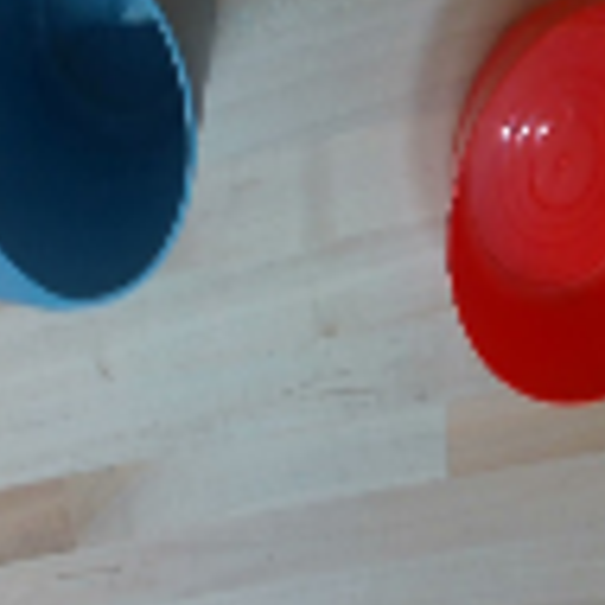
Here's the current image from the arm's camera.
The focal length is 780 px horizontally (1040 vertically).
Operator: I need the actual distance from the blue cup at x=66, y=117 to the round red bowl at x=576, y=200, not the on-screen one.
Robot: 22.8 centimeters
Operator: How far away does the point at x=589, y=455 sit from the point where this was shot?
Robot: 40.9 centimeters
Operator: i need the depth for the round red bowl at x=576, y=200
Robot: 36.3 centimeters
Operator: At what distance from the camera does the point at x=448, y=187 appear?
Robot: 36.0 centimeters
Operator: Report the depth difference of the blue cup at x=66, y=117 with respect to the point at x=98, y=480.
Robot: -7.0 centimeters
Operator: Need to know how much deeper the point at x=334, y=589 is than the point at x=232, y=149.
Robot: 8.3 centimeters
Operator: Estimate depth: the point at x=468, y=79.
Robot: 34.6 centimeters
